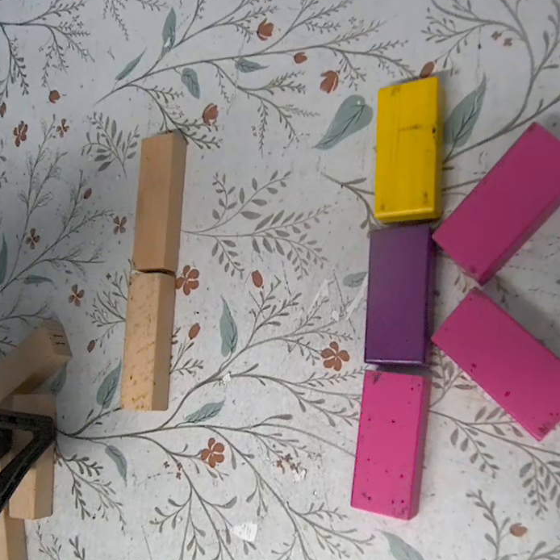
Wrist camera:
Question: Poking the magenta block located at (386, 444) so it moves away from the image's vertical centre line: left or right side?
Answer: left

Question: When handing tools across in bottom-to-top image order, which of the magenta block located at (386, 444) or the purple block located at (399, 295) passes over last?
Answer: the purple block

